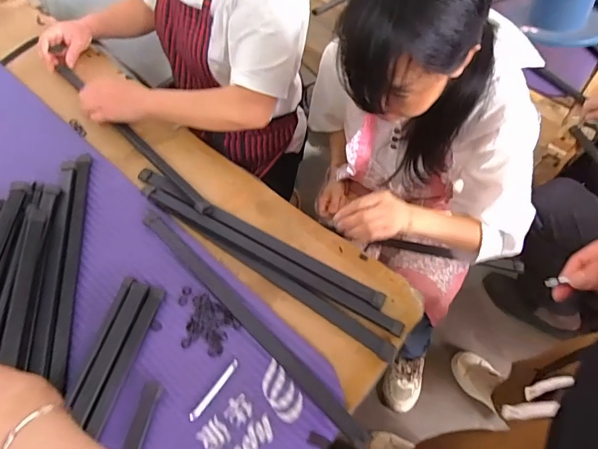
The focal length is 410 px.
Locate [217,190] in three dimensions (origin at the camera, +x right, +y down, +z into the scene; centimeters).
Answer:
(-13.7, -5.7, 68.6)

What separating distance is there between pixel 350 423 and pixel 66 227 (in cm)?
51.3

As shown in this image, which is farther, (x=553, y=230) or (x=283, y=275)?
(x=553, y=230)

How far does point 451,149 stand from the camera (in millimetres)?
698

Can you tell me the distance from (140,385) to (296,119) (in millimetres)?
666

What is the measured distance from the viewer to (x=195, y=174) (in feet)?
2.286

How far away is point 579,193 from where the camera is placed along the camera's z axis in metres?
0.921

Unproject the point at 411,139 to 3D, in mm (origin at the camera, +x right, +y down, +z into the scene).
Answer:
(198, -150, 718)

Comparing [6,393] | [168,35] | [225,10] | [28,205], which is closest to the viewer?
[6,393]

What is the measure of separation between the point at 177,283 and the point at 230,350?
0.427ft

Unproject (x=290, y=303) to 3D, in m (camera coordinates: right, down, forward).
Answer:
(-0.012, 0.115, 0.588)

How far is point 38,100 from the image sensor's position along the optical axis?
81.5cm

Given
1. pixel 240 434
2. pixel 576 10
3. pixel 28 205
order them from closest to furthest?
pixel 240 434, pixel 28 205, pixel 576 10

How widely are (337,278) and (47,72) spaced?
0.715 m

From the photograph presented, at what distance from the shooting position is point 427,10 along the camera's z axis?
1.407 ft

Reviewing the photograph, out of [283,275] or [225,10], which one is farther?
[225,10]

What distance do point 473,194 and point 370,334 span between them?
0.308 metres

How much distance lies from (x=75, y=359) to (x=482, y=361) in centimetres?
104.7

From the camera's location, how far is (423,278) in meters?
0.814

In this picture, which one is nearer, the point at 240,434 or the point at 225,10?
the point at 240,434

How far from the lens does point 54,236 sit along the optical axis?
0.625 m

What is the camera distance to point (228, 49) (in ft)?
2.421

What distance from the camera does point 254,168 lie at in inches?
39.41
